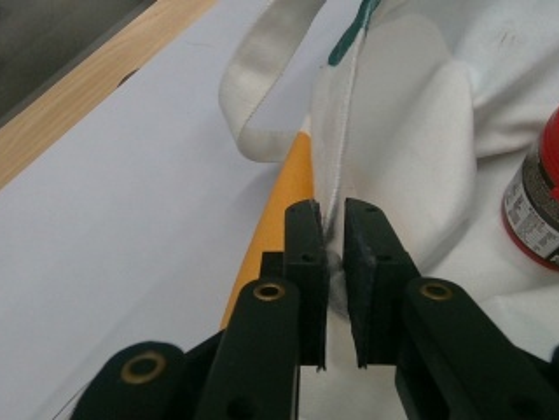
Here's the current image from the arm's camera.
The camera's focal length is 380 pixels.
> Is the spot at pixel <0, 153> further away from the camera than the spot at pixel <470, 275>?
Yes
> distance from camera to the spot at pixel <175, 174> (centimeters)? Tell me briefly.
Close to 26.1 centimetres.
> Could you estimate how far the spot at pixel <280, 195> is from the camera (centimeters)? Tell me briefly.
16.1 centimetres or so.
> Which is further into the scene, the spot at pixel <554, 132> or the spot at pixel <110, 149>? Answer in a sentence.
The farther one is the spot at pixel <110, 149>.
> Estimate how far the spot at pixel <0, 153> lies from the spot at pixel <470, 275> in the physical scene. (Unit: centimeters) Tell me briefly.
Somewhere around 38.2 centimetres.
